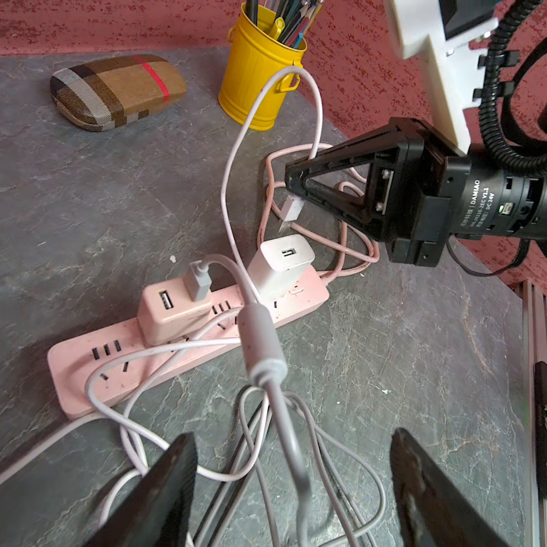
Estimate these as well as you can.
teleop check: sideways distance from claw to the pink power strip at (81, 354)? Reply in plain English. Taken left-right from the claw, the pink power strip at (81, 354) is located 13.3 centimeters left.
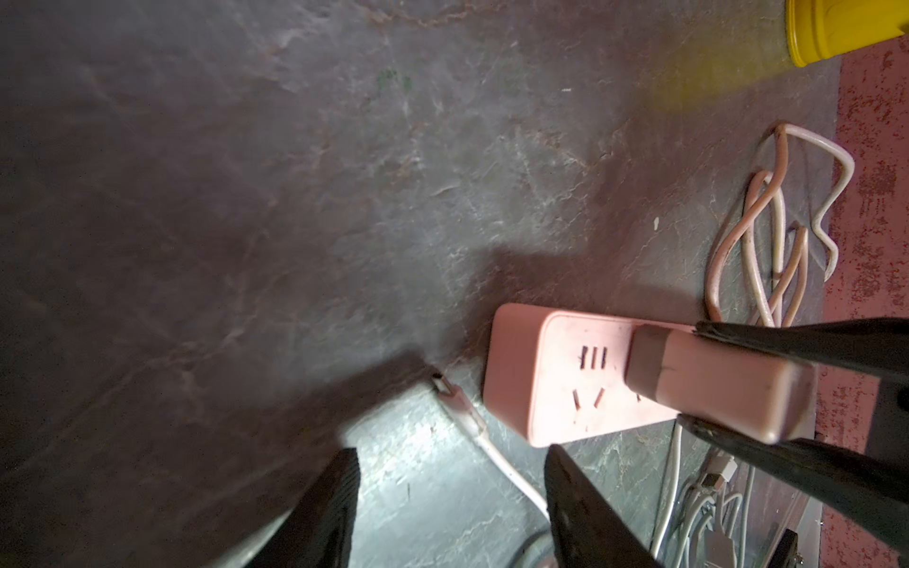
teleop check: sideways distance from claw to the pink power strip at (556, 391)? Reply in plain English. Taken left-right from the claw, the pink power strip at (556, 391) is located 3.6 centimeters right.
